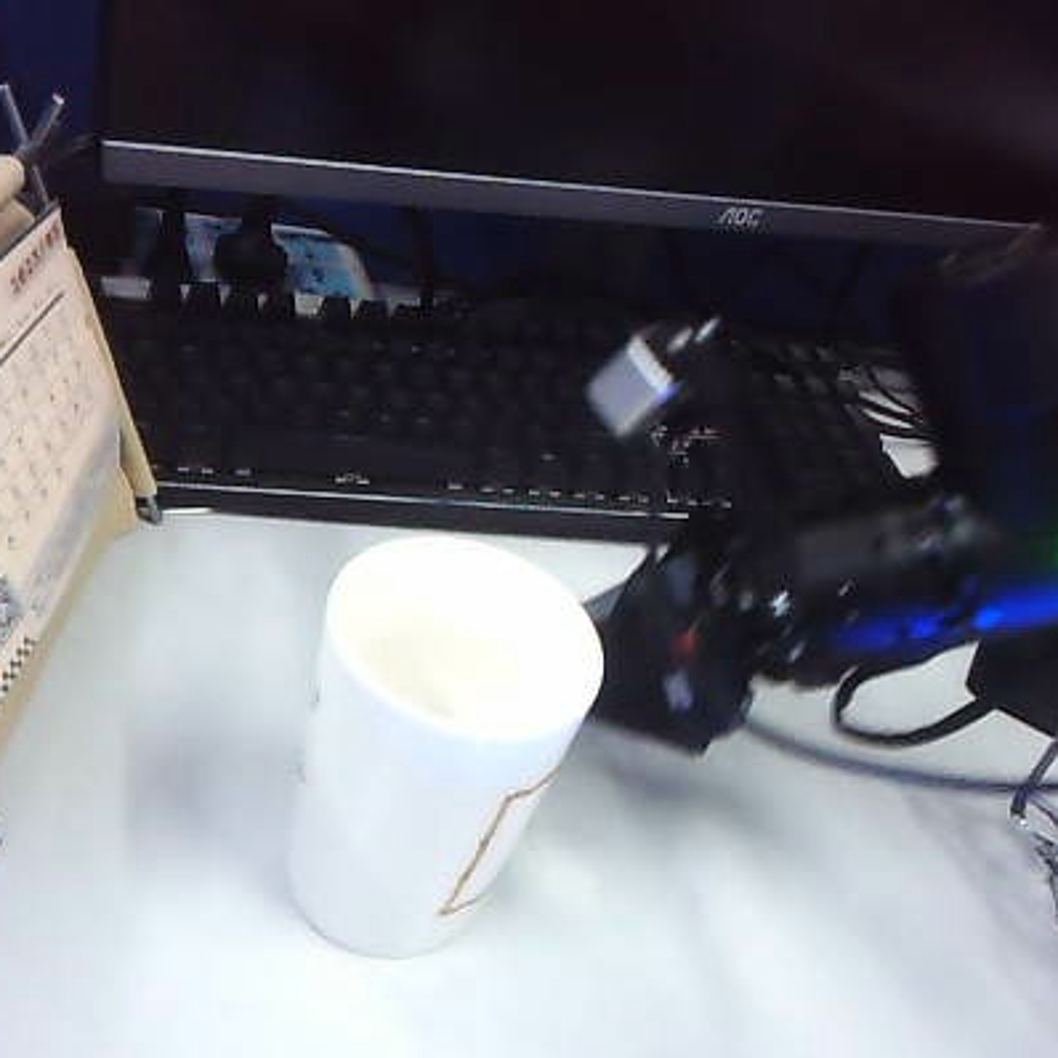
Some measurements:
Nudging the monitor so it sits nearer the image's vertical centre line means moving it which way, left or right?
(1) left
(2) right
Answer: 1
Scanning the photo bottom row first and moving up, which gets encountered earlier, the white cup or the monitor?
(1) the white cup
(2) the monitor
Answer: 1
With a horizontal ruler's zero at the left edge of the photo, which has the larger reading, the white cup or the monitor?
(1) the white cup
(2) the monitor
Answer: 2
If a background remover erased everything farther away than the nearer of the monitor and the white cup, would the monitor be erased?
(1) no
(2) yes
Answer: 2
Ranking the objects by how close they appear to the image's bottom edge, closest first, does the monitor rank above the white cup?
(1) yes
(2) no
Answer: 2
